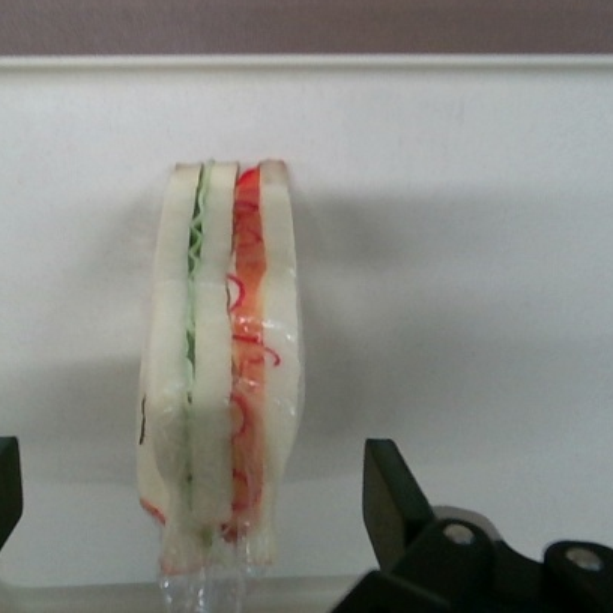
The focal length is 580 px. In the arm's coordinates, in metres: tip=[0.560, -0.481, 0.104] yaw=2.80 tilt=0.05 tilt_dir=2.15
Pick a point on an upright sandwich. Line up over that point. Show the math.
Upright sandwich: pixel (221, 374)
Spot straight below the gripper: (197, 434)
Offset right in the image ≈ 0.008 m
Offset up in the image ≈ 0.014 m
Image right, in the arm's axes = (cos(yaw), sin(yaw)) = (cos(2.80), sin(2.80)) = (-0.942, 0.335)
Image up, in the arm's axes = (-sin(yaw), cos(yaw)) = (-0.335, -0.942)
Move = offset right · image right + offset up · image up = 0.008 · (-0.942, 0.335) + 0.014 · (-0.335, -0.942) = (-0.012, -0.011) m
New position = tip + move = (0.560, -0.481) + (-0.012, -0.011) = (0.548, -0.492) m
Length of the move = √((-0.012)² + (-0.011)²) = 0.016 m
Lined up to begin with (within 0.02 m)? 0.016 < 0.02, so yes
